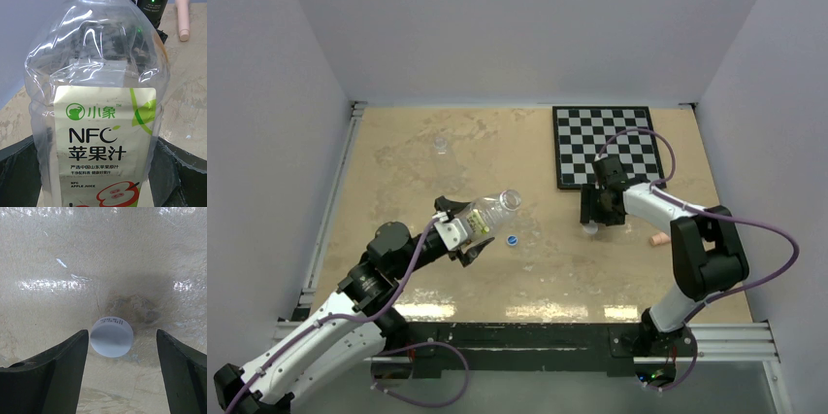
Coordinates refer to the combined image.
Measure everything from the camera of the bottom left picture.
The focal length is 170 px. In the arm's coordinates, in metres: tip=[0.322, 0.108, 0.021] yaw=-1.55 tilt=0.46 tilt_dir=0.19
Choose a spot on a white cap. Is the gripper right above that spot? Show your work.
White cap: pixel (111, 337)
Going straight down, the gripper lands at: (122, 333)
Error right in the picture ≈ -0.009 m
Error up in the picture ≈ -0.004 m
Picture right, in the arm's axes = (cos(yaw), sin(yaw)) = (cos(-1.55), sin(-1.55)) = (0.021, -1.000)
Picture up, in the arm's axes = (-sin(yaw), cos(yaw)) = (1.000, 0.021)
Move = error right × picture right + error up × picture up = -0.009 × (0.021, -1.000) + (-0.004) × (1.000, 0.021) = (-0.004, 0.009) m
Goal = tip + move = (0.322, 0.108) + (-0.004, 0.009) = (0.318, 0.117) m
Length of the move = √((-0.004)² + 0.009²) = 0.010 m
Lined up (within 0.02 m)? 0.010 < 0.02, so yes
